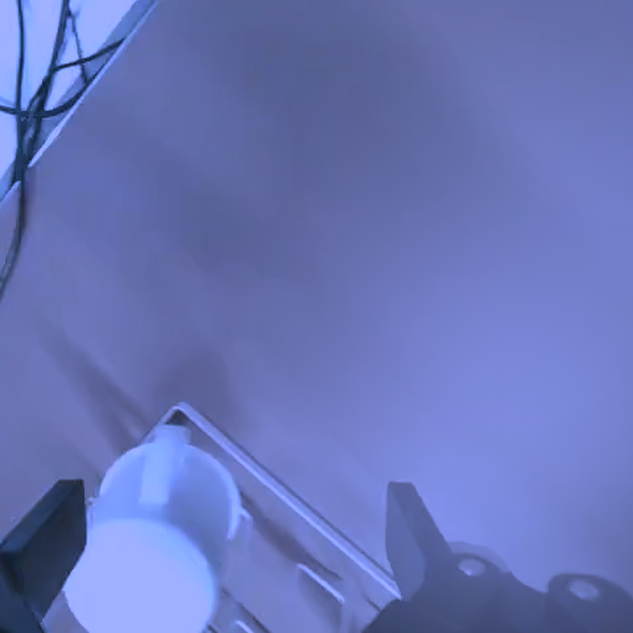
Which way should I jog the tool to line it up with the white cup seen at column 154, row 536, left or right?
Left.

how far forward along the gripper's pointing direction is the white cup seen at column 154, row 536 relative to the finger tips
About 1.9 inches.

